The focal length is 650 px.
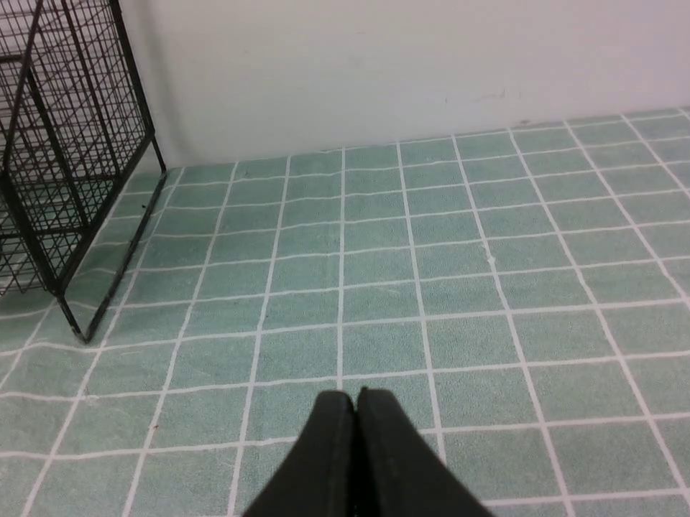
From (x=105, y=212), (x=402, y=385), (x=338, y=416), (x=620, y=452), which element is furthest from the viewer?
(x=105, y=212)

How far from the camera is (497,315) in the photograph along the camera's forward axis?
37.8cm

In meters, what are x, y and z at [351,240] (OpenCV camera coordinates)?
(0.005, -0.013, 0.463)

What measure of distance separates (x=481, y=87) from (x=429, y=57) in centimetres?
5.4

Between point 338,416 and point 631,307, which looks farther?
point 631,307

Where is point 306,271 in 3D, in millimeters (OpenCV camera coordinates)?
(-26, 9, 439)

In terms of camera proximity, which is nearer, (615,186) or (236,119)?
(615,186)

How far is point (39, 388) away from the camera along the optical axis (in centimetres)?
37.4

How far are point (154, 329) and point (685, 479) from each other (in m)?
0.30

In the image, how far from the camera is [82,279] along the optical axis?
46.1 centimetres

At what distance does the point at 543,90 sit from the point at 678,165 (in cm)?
12.9

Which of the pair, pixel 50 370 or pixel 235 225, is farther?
pixel 235 225

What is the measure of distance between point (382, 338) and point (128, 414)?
0.14m

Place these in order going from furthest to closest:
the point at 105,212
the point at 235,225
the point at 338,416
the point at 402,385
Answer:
the point at 235,225 → the point at 105,212 → the point at 402,385 → the point at 338,416

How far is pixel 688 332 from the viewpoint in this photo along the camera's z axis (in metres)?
0.35

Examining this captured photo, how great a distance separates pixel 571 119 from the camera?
1.897 ft

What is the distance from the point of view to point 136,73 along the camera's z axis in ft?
1.76

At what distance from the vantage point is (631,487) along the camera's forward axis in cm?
27.7

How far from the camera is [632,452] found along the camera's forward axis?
29.1 centimetres

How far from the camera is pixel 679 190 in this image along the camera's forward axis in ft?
1.52

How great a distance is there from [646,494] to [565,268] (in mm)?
163

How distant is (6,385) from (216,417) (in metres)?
0.14

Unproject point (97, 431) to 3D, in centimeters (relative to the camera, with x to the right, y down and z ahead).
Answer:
(-13.0, 9.1, 34.0)
